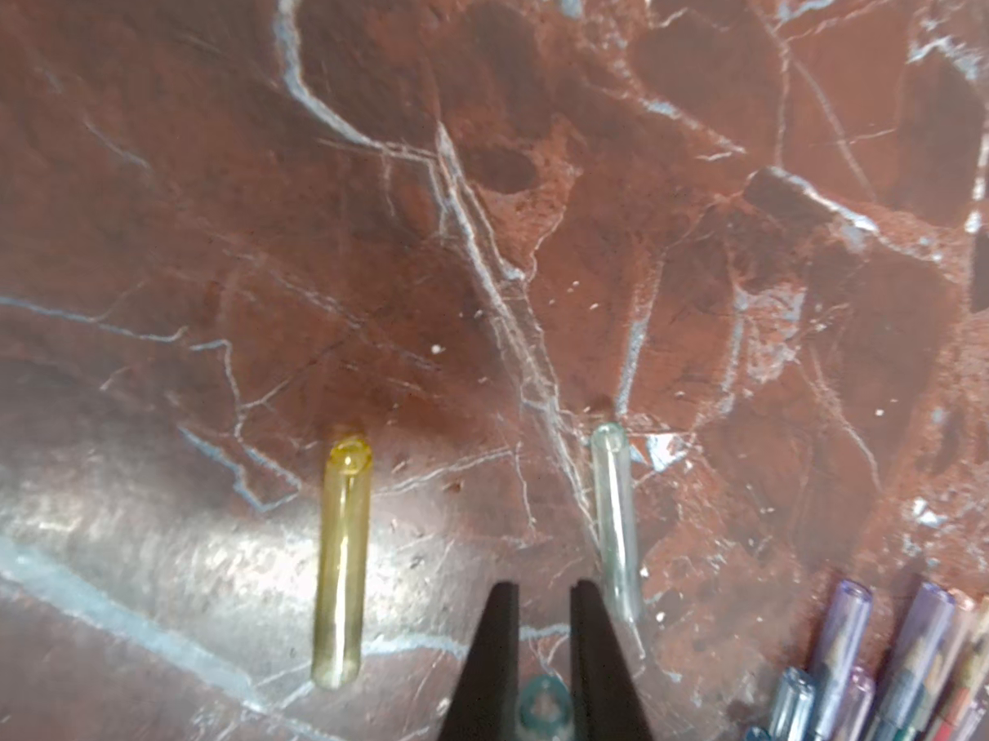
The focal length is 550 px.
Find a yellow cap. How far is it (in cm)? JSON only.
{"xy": [344, 557], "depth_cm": 11.2}
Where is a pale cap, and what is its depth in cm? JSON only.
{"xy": [615, 525], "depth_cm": 13.4}
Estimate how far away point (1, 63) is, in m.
0.08
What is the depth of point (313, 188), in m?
0.10
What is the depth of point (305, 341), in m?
0.11
